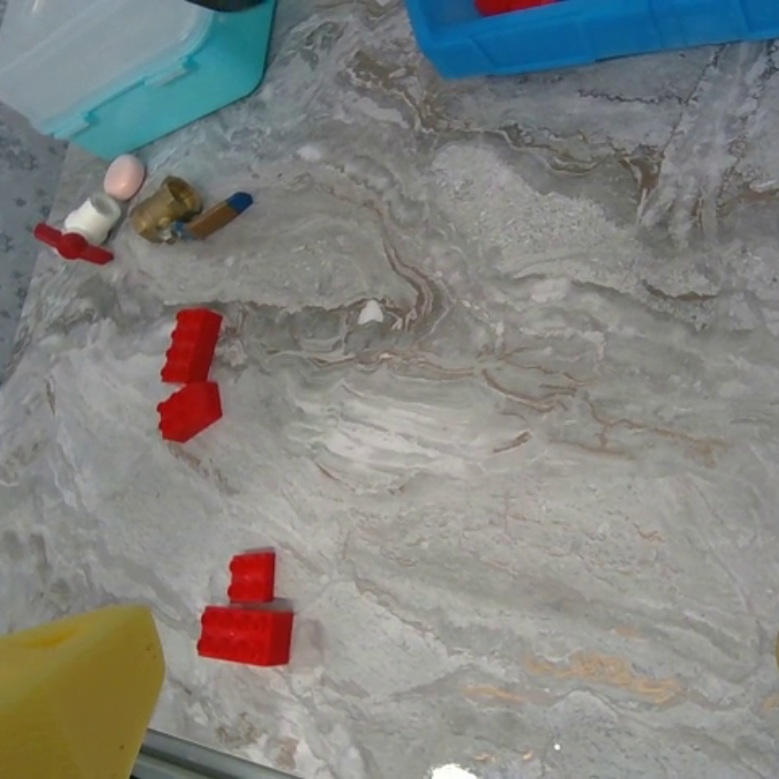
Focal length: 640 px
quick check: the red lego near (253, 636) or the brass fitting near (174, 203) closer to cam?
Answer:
the red lego
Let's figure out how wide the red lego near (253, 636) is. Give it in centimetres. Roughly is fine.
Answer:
about 3 cm
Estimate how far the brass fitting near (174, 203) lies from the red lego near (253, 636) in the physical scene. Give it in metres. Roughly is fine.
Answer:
about 0.39 m
